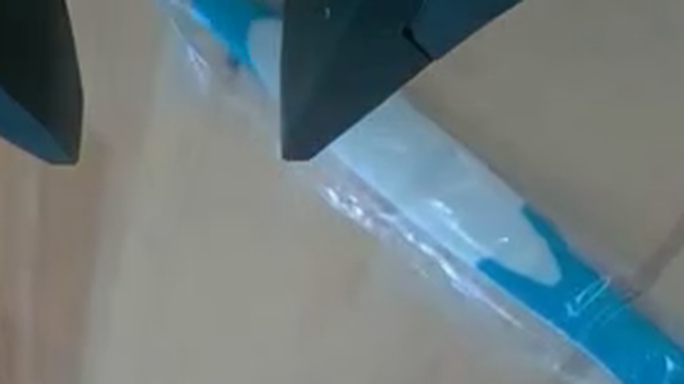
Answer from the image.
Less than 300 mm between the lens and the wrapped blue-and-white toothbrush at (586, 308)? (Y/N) Y
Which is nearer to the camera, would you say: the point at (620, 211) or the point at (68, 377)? the point at (620, 211)
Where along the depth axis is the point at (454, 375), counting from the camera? around 158 mm
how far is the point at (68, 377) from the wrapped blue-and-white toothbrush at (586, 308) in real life around 119 mm
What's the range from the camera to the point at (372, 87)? around 83 mm
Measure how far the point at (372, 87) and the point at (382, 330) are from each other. around 82 mm
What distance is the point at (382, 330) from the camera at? around 156 mm
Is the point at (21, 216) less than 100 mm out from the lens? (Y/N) N
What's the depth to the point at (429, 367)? around 158 mm
